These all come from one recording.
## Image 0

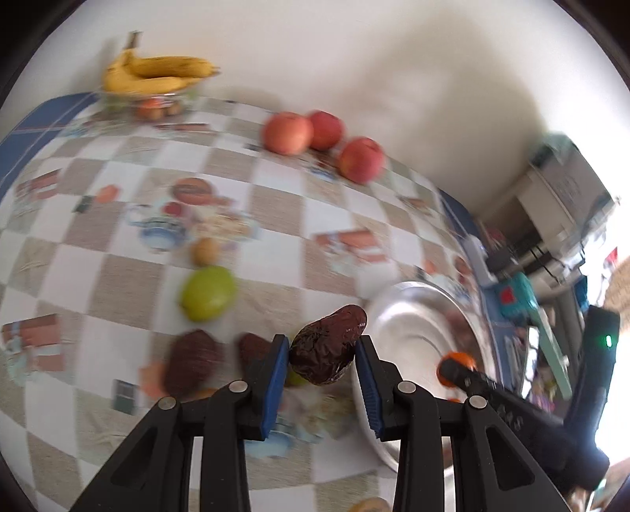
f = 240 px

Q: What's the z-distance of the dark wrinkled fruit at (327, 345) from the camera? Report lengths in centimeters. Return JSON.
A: {"estimate_cm": 11.3}
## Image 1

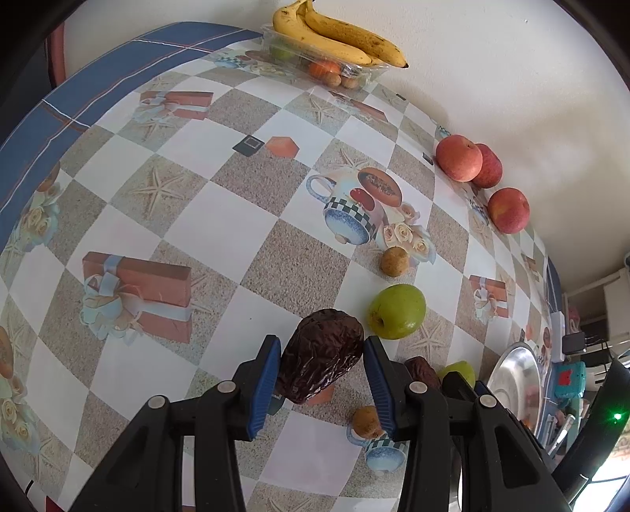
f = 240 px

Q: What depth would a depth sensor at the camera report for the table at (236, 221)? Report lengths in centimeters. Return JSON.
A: {"estimate_cm": 16.4}
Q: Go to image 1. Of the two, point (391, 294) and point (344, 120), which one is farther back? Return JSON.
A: {"estimate": "point (344, 120)"}
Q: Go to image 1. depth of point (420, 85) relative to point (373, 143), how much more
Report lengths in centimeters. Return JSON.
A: {"estimate_cm": 6.0}
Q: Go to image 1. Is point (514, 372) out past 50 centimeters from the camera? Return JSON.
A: {"estimate": false}
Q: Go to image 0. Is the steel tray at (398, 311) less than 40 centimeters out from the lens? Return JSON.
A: {"estimate": true}
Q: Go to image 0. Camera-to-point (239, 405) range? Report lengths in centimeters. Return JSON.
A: {"estimate_cm": 6.9}
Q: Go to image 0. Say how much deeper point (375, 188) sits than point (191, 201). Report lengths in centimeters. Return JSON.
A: {"estimate_cm": 17.3}
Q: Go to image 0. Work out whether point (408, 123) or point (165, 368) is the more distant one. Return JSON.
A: {"estimate": "point (408, 123)"}
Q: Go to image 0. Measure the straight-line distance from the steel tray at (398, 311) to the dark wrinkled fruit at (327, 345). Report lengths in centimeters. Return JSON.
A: {"estimate_cm": 17.8}
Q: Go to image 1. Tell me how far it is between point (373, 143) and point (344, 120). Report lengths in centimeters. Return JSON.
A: {"estimate_cm": 4.4}
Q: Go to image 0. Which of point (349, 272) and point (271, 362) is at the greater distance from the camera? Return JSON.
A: {"estimate": "point (349, 272)"}
